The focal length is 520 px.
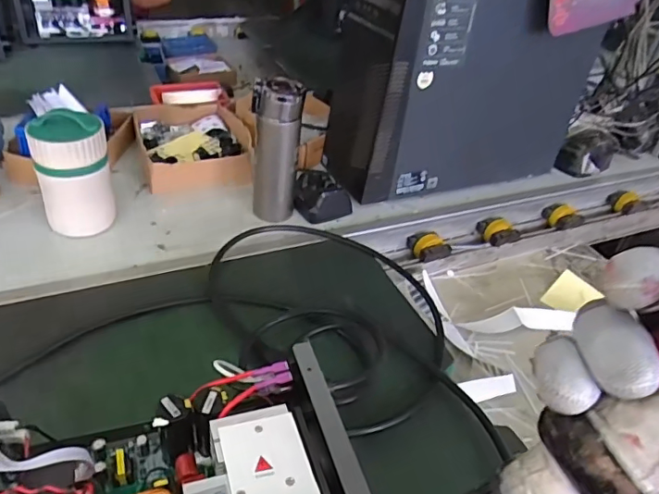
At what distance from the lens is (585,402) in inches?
6.13

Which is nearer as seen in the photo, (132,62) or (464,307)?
(464,307)

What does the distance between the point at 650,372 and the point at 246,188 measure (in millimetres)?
740

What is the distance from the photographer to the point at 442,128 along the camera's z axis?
104.3cm

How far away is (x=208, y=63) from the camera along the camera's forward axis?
1.484 metres

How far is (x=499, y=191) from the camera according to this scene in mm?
959

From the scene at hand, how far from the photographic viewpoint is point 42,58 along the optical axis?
1.238 m

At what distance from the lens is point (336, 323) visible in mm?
601

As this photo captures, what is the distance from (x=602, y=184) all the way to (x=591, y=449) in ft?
3.336

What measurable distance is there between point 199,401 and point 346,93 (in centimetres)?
62.5

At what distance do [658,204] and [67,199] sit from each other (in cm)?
110.3

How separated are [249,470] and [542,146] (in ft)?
2.835

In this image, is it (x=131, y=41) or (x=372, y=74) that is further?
(x=131, y=41)

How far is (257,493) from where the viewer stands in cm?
31.1

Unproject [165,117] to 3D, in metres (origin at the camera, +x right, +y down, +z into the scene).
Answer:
(-0.319, -0.252, 0.981)

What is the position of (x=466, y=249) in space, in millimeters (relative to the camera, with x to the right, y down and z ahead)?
(236, 4, 910)

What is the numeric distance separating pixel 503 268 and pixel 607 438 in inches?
31.04

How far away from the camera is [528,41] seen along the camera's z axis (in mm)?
857

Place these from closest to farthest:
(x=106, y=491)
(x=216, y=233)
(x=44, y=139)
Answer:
(x=106, y=491), (x=44, y=139), (x=216, y=233)

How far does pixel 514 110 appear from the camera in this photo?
97.0 cm

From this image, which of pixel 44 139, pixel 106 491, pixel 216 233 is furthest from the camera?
pixel 216 233

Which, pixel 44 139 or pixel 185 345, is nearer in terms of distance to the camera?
pixel 185 345

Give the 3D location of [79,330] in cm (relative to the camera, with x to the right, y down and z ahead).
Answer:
(-28.0, 9.4, 56.1)
